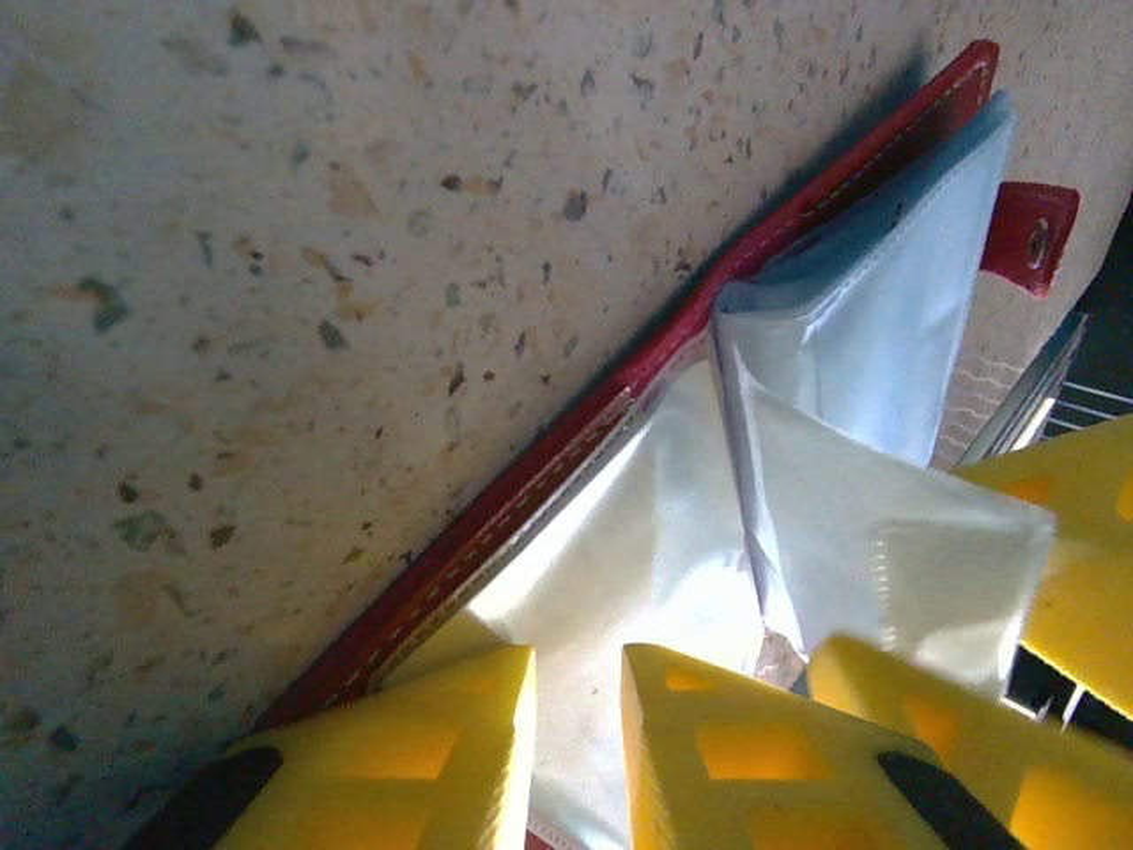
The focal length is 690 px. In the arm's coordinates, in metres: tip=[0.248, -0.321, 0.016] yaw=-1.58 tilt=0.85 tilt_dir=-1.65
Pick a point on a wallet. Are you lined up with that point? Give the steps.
Wallet: at (615, 535)
Spot straight below the gripper: (543, 653)
Error right in the picture ≈ 0.015 m
Error up in the picture ≈ 0.013 m
Picture right, in the arm's axes = (cos(yaw), sin(yaw)) = (cos(-1.58), sin(-1.58)) = (-0.009, -1.000)
Picture up, in the arm's axes = (-sin(yaw), cos(yaw)) = (1.000, -0.009)
Move = error right × picture right + error up × picture up = 0.015 × (-0.009, -1.000) + 0.013 × (1.000, -0.009) = (0.013, -0.015) m
New position = tip + move = (0.248, -0.321) + (0.013, -0.015) = (0.261, -0.336) m
Distance to move = √(0.013² + (-0.015)²) = 0.01985 m
Lined up (within 0.02 m)? 0.01985 < 0.02, so yes
